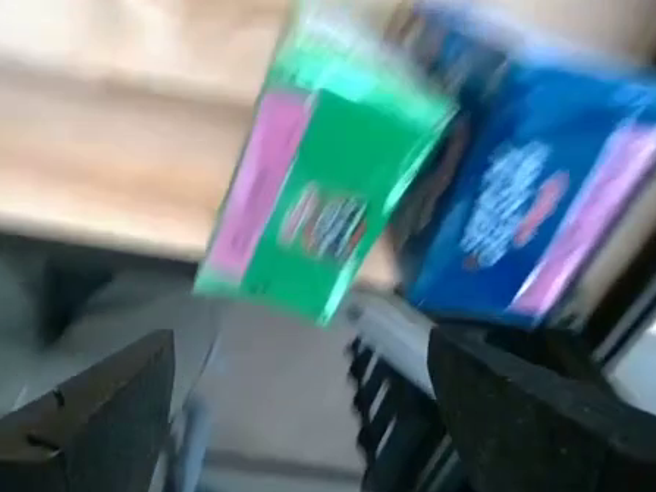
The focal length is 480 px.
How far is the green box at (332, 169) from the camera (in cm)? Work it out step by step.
True span ≈ 4.0 cm
Edge pixels: (249, 141), (401, 194)
Span in pixels = √((401 - 249)² + (194 - 141)²) = 161 px
Depth = focal length × true span / span in pixels = 480 × 4.0 / 161 = 11.9 cm
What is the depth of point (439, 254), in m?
0.129
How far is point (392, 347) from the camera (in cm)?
26.9
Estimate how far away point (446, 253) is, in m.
0.129
